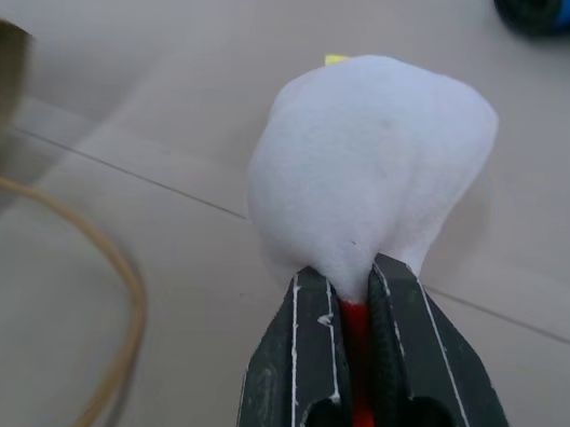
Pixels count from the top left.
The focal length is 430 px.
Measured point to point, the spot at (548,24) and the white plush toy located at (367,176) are 10.4 inches apart.
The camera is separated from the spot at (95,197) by 7.2 inches.
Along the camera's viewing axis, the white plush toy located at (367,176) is 3.7 inches out.
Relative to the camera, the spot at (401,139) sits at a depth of 4.0 inches.
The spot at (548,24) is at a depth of 10.8 inches.
